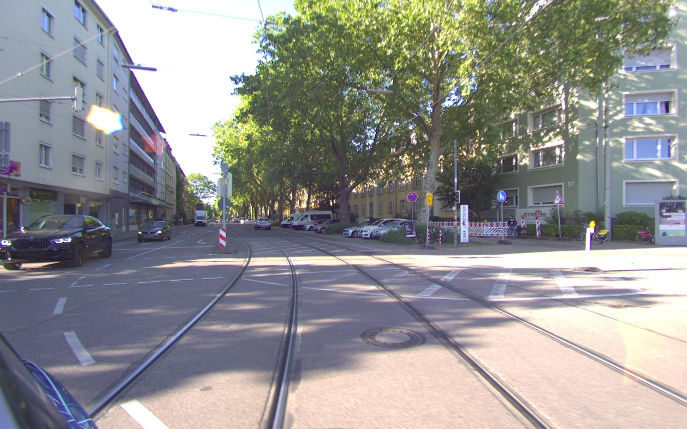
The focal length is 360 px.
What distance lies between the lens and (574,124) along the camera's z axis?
24.6 metres

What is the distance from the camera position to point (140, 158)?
45476 millimetres

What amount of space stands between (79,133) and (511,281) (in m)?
30.3

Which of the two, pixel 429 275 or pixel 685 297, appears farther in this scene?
pixel 429 275

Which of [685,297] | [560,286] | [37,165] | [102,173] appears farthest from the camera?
[102,173]

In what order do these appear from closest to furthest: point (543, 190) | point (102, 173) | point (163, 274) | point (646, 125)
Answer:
1. point (163, 274)
2. point (646, 125)
3. point (543, 190)
4. point (102, 173)

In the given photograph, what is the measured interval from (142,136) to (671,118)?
5373 cm

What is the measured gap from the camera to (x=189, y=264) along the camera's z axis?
1274cm

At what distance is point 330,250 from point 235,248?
5.35 meters

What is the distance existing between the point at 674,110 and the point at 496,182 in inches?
449

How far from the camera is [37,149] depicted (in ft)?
70.4

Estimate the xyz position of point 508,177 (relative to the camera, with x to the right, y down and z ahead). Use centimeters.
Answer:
(1443, -297, 3026)

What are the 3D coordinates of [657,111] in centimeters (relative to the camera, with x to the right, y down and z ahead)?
(2093, -646, 2337)

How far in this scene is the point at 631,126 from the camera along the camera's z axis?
77.6 feet

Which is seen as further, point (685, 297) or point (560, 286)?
point (560, 286)

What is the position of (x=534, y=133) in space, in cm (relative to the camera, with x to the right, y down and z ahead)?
(1526, -602, 2778)

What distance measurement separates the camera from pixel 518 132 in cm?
2917

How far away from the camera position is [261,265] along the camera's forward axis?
40.5ft

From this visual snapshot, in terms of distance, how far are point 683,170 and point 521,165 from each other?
9588 millimetres

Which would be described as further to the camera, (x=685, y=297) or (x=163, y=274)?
(x=163, y=274)

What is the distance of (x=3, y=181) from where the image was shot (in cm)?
1861

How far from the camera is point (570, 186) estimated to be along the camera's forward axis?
25.0m

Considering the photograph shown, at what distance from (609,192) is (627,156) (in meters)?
5.61
